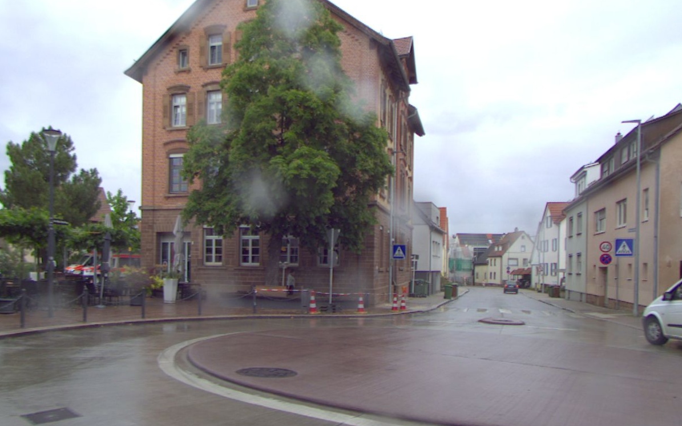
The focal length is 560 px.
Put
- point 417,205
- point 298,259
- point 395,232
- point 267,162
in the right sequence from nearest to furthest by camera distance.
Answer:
point 267,162
point 298,259
point 395,232
point 417,205

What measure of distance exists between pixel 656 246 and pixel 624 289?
488cm

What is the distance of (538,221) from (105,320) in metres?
69.6

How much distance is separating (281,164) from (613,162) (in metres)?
19.6

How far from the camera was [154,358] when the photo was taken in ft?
25.0

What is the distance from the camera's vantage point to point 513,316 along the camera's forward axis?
19528 millimetres

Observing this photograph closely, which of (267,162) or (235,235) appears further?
(235,235)

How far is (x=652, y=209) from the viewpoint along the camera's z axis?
83.5 ft

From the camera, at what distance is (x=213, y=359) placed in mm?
7288

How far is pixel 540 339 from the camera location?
1258 centimetres

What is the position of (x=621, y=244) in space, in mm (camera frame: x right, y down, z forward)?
(12078, 1390, 26132)

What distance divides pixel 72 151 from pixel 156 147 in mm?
21266

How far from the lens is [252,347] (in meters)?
8.80

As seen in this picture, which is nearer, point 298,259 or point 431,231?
point 298,259

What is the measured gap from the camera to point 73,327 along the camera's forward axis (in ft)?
41.9

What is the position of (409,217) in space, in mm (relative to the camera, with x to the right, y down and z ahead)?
(5237, 382, 45523)

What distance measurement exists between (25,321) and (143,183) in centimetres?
1948

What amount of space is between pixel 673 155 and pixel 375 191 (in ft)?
41.6

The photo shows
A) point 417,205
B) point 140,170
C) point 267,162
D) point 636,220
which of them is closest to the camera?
point 267,162

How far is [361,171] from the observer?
26.6 metres

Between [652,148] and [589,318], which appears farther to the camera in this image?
[589,318]

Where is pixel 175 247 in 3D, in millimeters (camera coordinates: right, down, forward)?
(-7967, 1540, 26148)

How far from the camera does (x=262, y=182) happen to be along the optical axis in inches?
818
